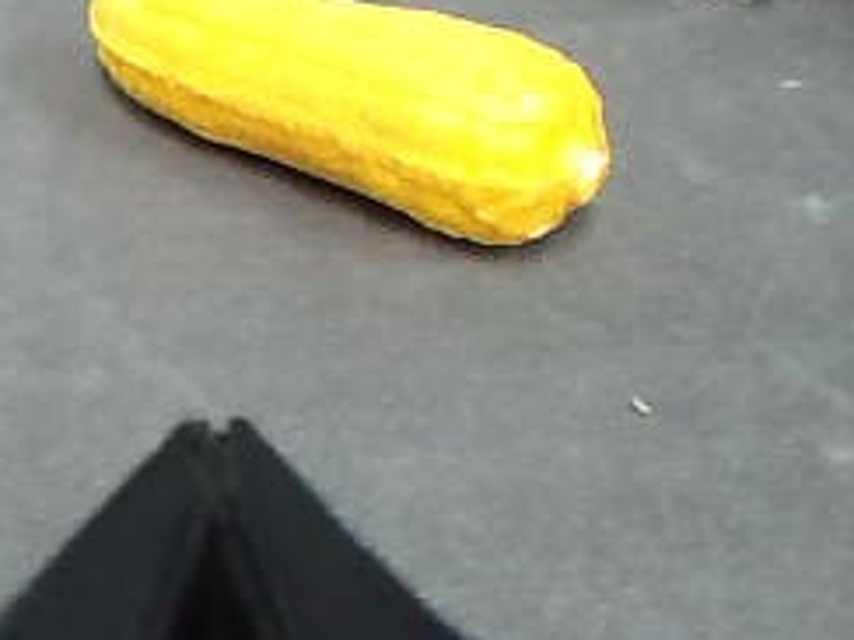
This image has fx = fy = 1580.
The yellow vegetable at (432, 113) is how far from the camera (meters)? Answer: 0.330 meters
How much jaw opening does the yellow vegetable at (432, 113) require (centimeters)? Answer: 4.0 centimeters
